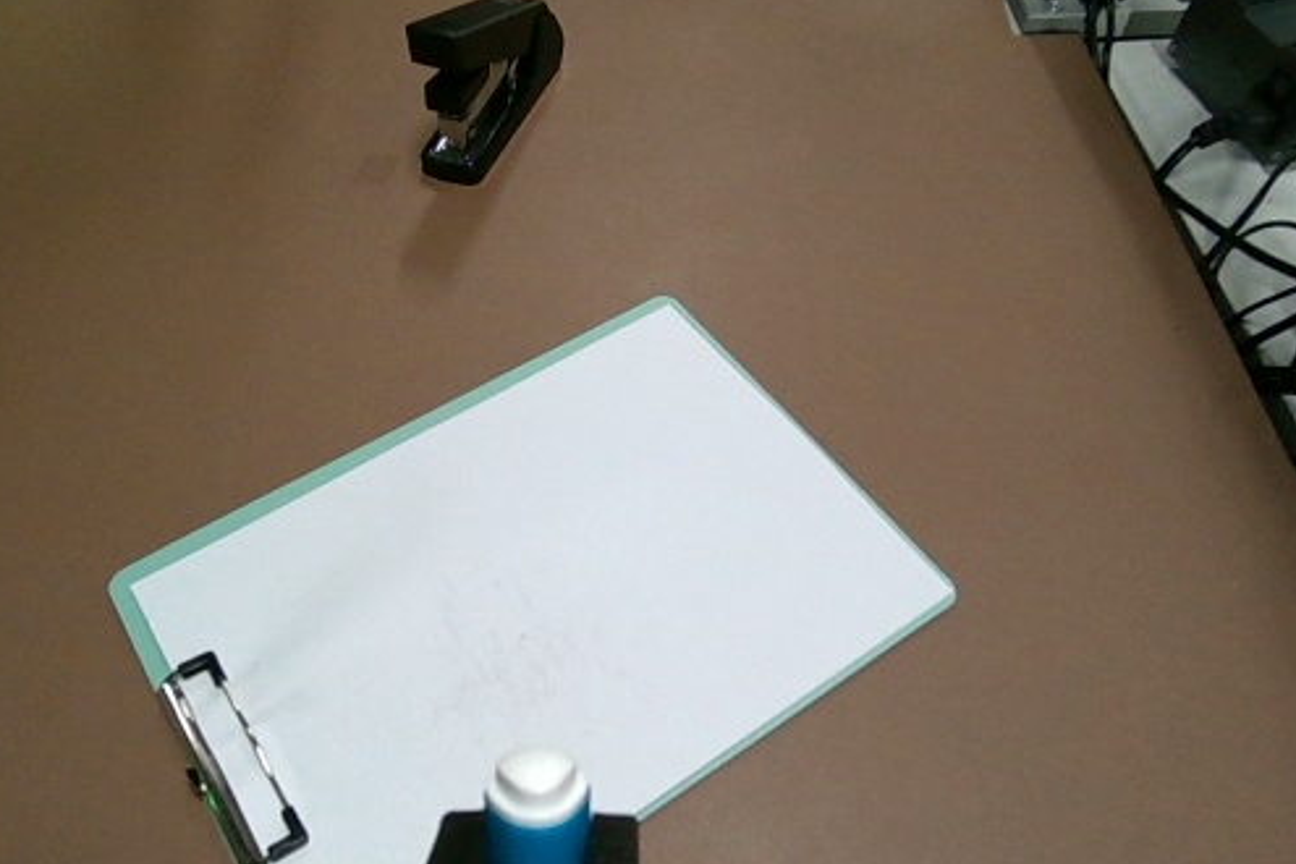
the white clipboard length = 308mm.
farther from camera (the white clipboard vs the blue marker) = The white clipboard.
